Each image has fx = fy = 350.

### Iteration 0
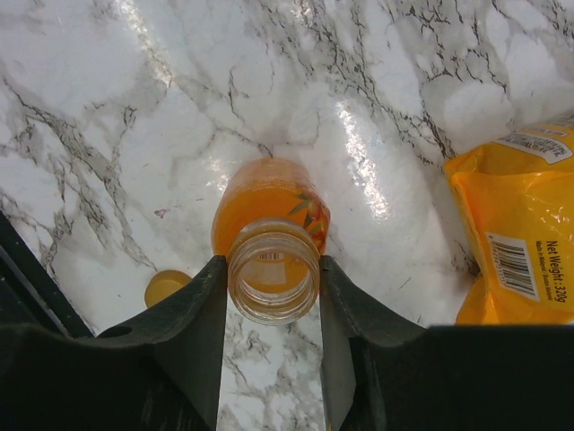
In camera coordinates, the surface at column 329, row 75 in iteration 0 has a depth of 0.220 m.

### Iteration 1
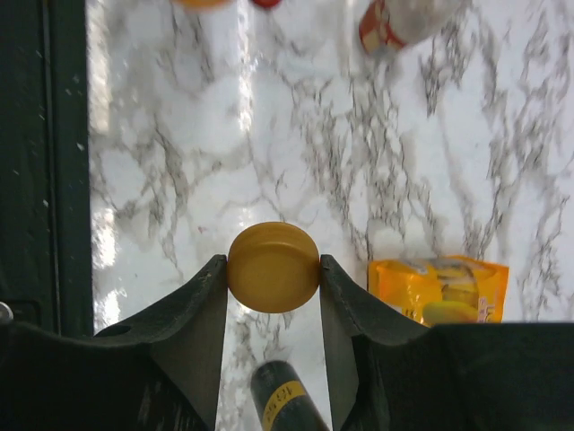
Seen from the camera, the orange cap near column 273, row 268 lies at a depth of 0.137 m.
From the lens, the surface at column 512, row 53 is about 0.450 m away.
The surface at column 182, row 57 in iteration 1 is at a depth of 0.352 m.
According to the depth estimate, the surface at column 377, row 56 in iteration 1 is 0.401 m from the camera.
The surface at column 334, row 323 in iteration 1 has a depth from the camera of 0.079 m.
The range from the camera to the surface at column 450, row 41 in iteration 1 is 0.425 m.
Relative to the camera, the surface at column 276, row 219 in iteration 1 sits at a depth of 0.397 m.
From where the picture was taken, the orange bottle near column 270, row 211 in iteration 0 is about 0.159 m away.
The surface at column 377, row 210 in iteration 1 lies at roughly 0.428 m from the camera.
